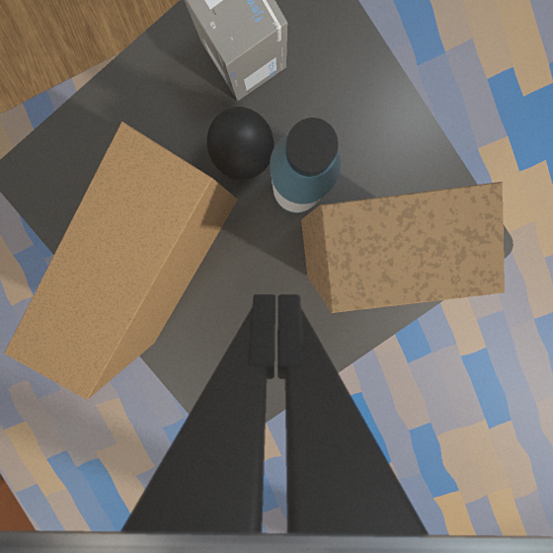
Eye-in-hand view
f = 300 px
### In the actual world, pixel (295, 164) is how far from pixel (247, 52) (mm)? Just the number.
157

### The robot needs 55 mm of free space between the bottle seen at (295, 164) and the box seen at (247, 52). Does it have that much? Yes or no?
Yes

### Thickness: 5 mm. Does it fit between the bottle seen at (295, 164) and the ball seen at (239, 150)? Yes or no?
Yes

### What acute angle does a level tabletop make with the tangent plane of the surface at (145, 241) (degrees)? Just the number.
0

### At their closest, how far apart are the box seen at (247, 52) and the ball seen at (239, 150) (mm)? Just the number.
22

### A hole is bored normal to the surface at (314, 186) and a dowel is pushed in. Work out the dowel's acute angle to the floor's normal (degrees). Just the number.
68

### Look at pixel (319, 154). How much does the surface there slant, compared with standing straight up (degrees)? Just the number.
90

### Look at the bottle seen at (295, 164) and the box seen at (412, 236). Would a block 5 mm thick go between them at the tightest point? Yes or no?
Yes

